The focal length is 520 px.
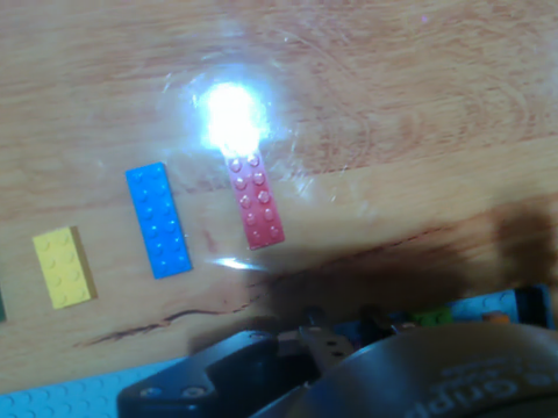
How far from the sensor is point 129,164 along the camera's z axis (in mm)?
231

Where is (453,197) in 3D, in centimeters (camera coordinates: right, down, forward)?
(7.8, -0.5, 24.0)

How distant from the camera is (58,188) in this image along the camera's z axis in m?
0.229

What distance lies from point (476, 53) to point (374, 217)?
8.5 centimetres

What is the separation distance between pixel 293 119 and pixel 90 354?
139mm

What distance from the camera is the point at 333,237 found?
0.237 meters

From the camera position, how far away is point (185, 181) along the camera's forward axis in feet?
0.762

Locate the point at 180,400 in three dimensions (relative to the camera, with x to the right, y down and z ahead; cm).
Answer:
(-2.0, 3.9, 10.8)

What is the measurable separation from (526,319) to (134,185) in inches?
7.20

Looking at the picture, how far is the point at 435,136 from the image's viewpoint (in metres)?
0.238

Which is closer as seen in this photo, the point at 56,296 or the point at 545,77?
the point at 56,296

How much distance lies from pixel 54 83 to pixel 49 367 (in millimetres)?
126

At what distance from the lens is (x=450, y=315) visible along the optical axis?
237mm

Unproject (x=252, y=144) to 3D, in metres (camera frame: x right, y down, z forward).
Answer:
(-0.012, -0.029, 0.234)

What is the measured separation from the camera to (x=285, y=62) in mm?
233

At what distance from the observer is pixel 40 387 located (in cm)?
23.1

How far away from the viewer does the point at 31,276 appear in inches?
9.04

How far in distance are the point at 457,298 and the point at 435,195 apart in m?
0.048

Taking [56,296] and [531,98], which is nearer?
[56,296]

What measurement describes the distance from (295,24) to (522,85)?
104 millimetres
